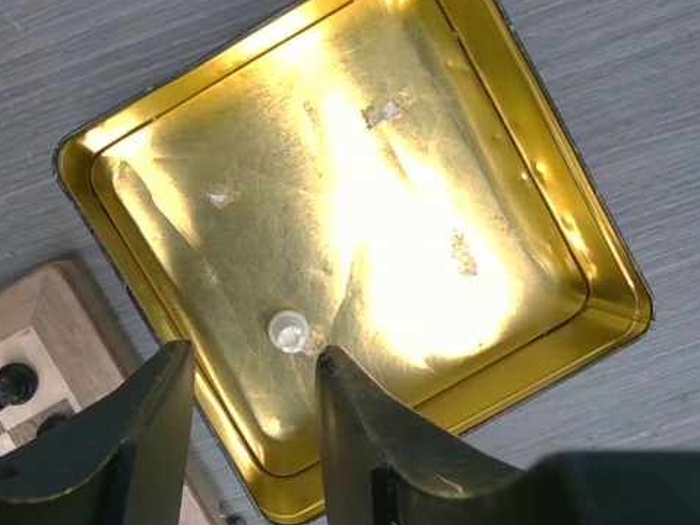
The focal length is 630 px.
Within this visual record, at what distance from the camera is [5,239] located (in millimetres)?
265

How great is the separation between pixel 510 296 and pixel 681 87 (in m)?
0.12

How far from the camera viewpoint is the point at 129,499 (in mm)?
72

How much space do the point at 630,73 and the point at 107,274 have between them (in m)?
0.25

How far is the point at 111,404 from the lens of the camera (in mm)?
97

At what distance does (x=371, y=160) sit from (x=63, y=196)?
0.451ft

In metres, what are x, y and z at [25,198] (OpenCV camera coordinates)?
(-0.144, -0.029, 0.265)

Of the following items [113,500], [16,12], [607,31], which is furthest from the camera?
[607,31]

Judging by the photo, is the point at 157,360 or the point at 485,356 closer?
the point at 157,360

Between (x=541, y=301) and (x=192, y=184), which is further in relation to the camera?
(x=541, y=301)

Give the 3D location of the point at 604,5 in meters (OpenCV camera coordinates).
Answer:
(0.110, -0.112, 0.296)

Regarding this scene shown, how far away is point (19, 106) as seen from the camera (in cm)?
26.2

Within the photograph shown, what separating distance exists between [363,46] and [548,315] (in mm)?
145

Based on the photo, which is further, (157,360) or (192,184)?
(192,184)

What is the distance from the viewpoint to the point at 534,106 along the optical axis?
0.836 feet

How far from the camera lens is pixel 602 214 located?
0.25 meters

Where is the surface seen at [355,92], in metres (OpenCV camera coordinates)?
(0.002, -0.074, 0.280)

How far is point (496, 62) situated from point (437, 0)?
41 mm

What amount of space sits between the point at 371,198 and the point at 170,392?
18.9cm

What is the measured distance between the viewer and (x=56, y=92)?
26.4cm

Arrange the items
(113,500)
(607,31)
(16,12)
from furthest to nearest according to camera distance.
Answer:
(607,31), (16,12), (113,500)

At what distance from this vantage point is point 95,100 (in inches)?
10.51

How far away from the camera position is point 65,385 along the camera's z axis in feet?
0.82
